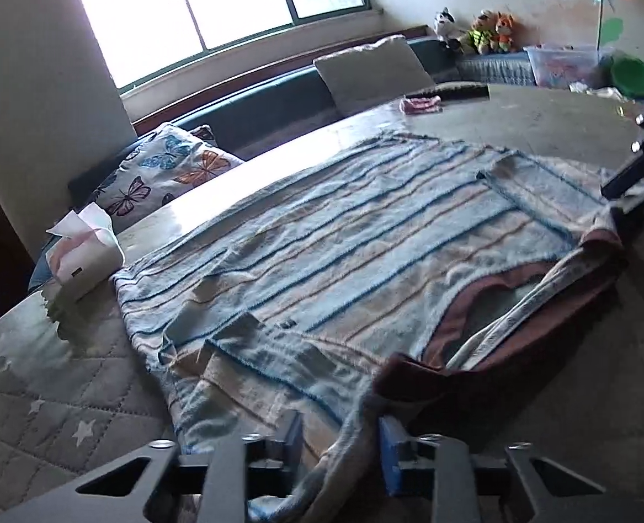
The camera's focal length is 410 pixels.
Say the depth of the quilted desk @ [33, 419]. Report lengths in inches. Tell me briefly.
Looks like 10.7 inches.
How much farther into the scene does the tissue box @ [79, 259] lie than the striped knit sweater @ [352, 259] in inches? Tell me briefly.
Around 5.1 inches, I think.
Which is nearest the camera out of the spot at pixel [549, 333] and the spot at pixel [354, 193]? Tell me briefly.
That's the spot at pixel [549, 333].
